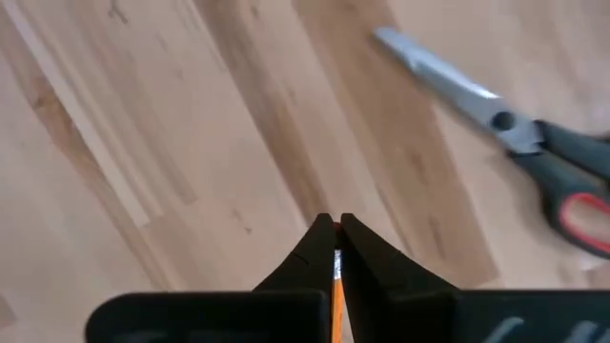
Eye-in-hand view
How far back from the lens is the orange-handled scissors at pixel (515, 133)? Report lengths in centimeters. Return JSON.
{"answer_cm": 15.6}

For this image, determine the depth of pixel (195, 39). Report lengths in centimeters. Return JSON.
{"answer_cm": 15.1}

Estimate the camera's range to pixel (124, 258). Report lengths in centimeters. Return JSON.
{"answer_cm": 17.1}

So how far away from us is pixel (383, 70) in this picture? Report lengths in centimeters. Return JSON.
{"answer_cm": 15.3}

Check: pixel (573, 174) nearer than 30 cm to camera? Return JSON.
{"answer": true}

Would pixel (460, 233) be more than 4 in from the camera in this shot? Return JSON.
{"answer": true}

